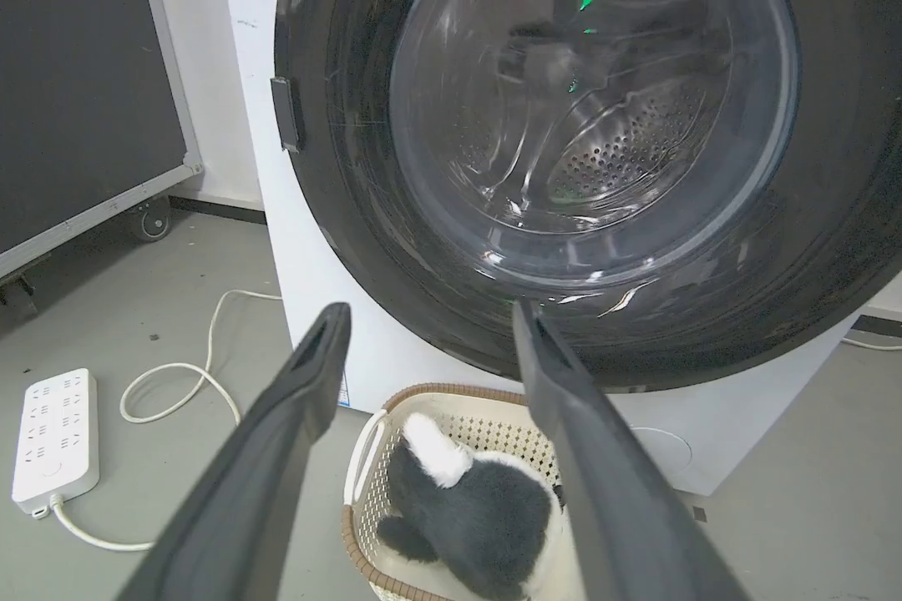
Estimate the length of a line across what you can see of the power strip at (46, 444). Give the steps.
True span ≈ 11.7 cm
Edge pixels: (17, 444), (97, 444)
Apparent span = 97 − 17 = 80 px
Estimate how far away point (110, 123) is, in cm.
86.0
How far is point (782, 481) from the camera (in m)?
0.596
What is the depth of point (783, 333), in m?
0.325
